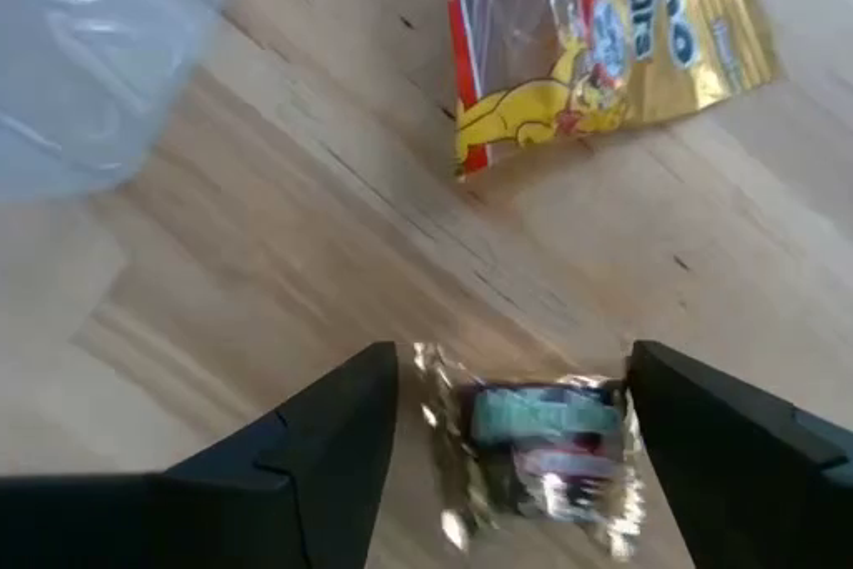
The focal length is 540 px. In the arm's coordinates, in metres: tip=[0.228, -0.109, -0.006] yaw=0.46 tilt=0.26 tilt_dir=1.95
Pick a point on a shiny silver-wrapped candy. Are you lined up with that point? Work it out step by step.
Shiny silver-wrapped candy: pixel (544, 445)
Spot straight below the gripper: (520, 355)
Offset right in the image ≈ 0.004 m
Offset up in the image ≈ -0.015 m
Image right, in the arm's axes = (cos(yaw), sin(yaw)) = (cos(0.46), sin(0.46)) = (0.896, 0.444)
Image up, in the arm's axes = (-sin(yaw), cos(yaw)) = (-0.444, 0.896)
Move = offset right × image right + offset up × image up = 0.004 × (0.896, 0.444) + (-0.015) × (-0.444, 0.896) = (0.010, -0.012) m
New position = tip + move = (0.228, -0.109) + (0.010, -0.012) = (0.238, -0.121) m
Distance to move = √(0.010² + (-0.012)²) = 0.016 m
Lined up (within 0.02 m)? 0.016 < 0.02, so yes
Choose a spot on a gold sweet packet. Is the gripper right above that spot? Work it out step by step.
Gold sweet packet: pixel (594, 54)
Spot straight below the gripper: (520, 355)
Offset right in the image ≈ 0.013 m
Offset up in the image ≈ 0.060 m
Image right, in the arm's axes = (cos(yaw), sin(yaw)) = (cos(0.46), sin(0.46)) = (0.896, 0.444)
Image up, in the arm's axes = (-sin(yaw), cos(yaw)) = (-0.444, 0.896)
Move = offset right × image right + offset up × image up = 0.013 × (0.896, 0.444) + 0.060 × (-0.444, 0.896) = (-0.015, 0.060) m
New position = tip + move = (0.228, -0.109) + (-0.015, 0.060) = (0.213, -0.049) m
Distance to move = √((-0.015)² + 0.060²) = 0.062 m
Lined up (within 0.02 m)? 0.062 ≥ 0.02, so no
